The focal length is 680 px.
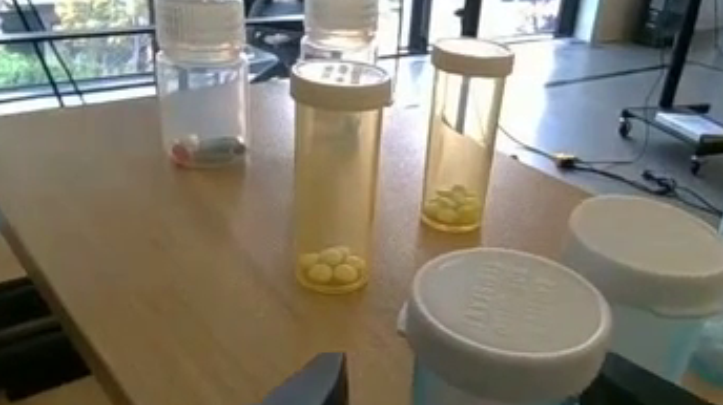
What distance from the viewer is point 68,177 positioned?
255mm

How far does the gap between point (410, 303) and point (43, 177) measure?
211 mm

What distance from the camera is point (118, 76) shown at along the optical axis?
344.2 centimetres

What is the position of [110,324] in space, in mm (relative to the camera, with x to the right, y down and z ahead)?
(-64, 31, 177)

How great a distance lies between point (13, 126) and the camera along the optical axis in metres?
0.296

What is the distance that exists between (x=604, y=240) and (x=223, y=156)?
0.636ft

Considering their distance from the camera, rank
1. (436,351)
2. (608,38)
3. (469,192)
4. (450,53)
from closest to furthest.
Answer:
(436,351), (450,53), (469,192), (608,38)

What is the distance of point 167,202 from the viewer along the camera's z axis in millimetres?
241

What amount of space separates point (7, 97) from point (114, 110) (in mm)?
3272

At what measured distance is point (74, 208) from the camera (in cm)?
23.3

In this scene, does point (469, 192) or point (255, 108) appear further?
point (255, 108)

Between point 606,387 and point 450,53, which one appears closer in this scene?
point 606,387

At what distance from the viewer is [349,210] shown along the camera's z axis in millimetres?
193

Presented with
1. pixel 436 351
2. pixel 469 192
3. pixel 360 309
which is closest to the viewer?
pixel 436 351

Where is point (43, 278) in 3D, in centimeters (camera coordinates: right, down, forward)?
(-9.0, 2.2, 19.7)

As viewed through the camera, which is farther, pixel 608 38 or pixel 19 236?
pixel 608 38

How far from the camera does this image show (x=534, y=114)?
11.748 ft

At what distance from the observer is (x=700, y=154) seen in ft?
10.146

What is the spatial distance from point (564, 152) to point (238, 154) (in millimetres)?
3023

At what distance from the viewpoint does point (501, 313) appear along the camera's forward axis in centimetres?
8.0

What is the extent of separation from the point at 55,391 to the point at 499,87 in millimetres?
284

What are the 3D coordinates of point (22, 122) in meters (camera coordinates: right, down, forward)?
(-0.142, -0.033, 0.299)

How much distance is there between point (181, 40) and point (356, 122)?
107mm
